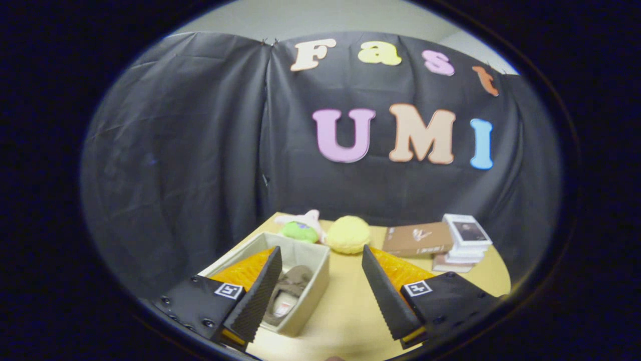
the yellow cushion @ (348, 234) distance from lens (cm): 52.7
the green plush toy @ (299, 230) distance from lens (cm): 54.2
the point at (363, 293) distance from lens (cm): 36.7
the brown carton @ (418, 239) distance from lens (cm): 49.2
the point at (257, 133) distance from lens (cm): 80.0
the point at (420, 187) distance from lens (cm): 72.3
